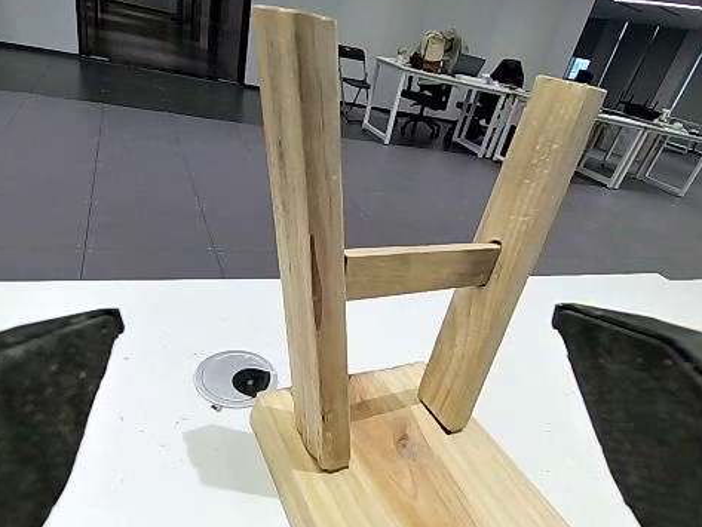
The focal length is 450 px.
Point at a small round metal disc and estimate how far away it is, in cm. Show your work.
Position in the image: (226, 373)
Edge pixels: (194, 381), (274, 377)
Span in pixels = sqrt((274 - 194)^2 + (381 - 377)^2) = 80 px
True span: about 5.5 cm
Distance from the camera = focal length * true span / span in pixels = 450 * 5.5 / 80 = 30.9 cm
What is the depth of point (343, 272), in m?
0.202
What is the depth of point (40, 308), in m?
0.341
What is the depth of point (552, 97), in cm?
22.3
